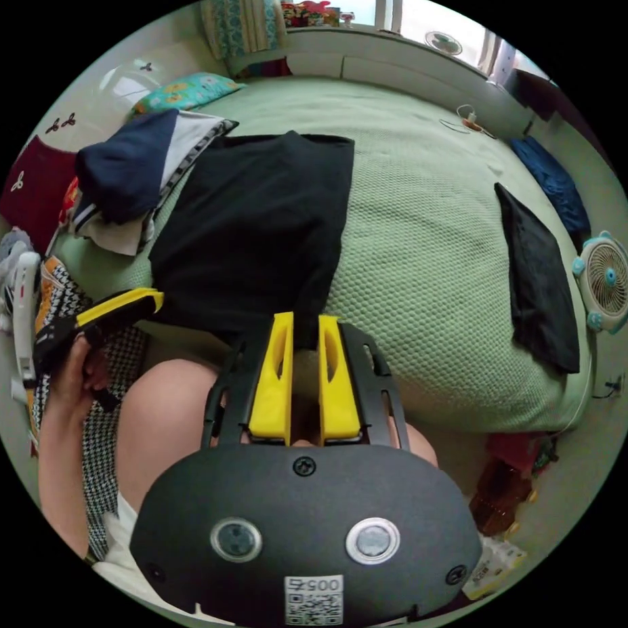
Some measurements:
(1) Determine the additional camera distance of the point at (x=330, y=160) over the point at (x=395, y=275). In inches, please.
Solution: 1.7 in
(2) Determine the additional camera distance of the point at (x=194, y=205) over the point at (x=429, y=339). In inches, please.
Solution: 1.7 in
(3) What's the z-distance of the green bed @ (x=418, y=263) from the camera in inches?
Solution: 8.1 in
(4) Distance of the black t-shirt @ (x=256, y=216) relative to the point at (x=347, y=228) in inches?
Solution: 4.5 in
